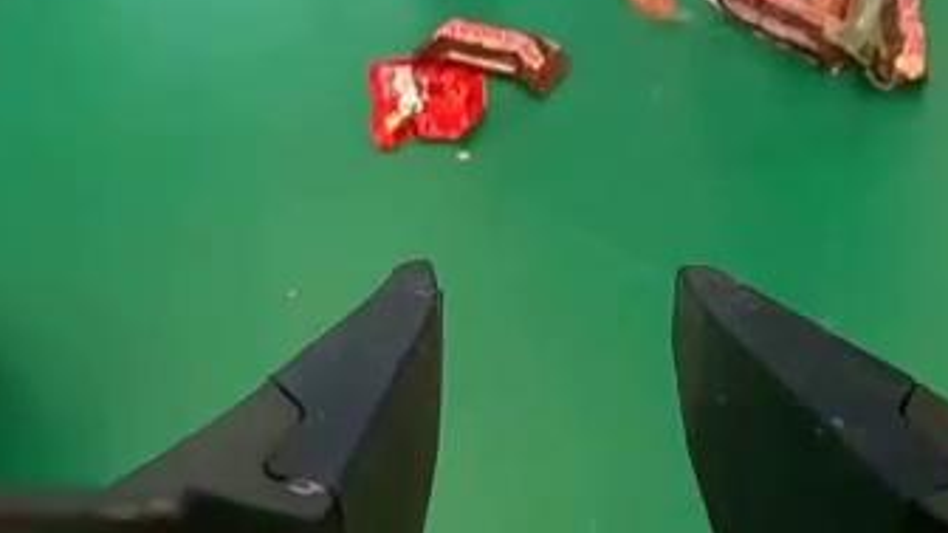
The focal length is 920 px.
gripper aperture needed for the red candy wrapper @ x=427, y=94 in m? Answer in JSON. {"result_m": 0.065}
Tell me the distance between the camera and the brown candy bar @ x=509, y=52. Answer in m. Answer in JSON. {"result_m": 0.552}
